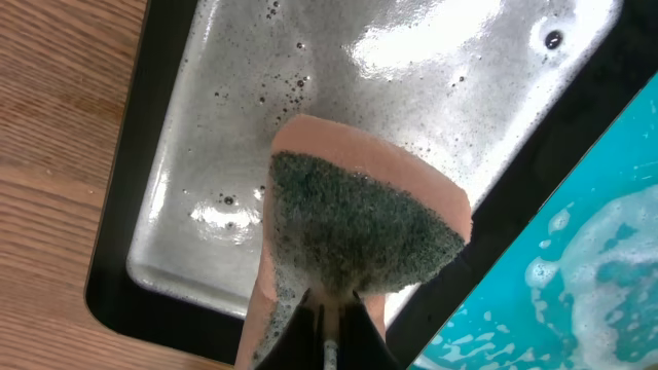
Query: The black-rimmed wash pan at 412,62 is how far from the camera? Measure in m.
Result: 0.159 m
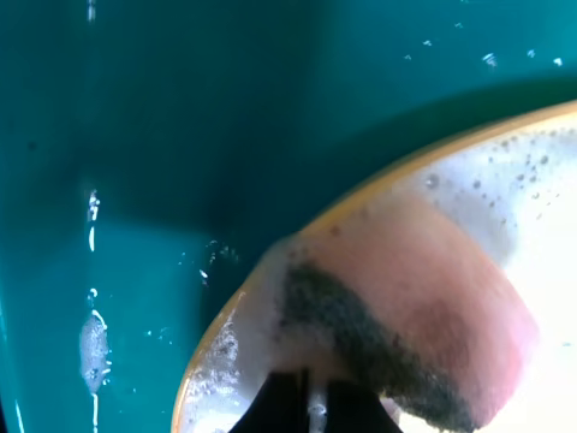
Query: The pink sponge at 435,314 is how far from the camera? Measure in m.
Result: 0.099 m
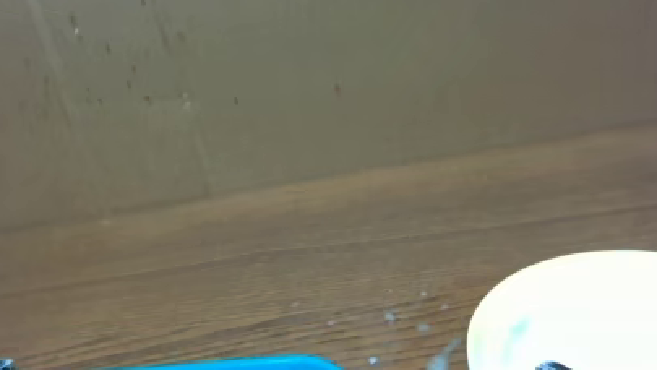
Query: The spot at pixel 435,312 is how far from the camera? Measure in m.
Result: 0.385 m
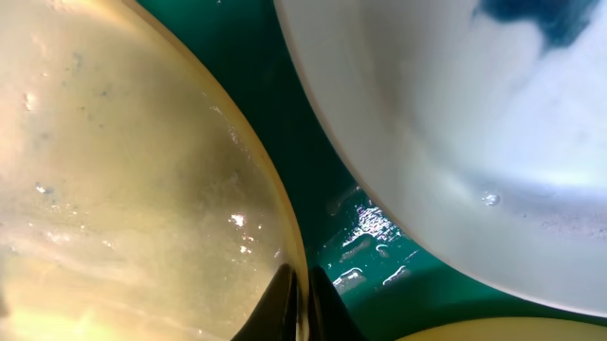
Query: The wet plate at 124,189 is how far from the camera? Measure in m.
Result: 0.094 m
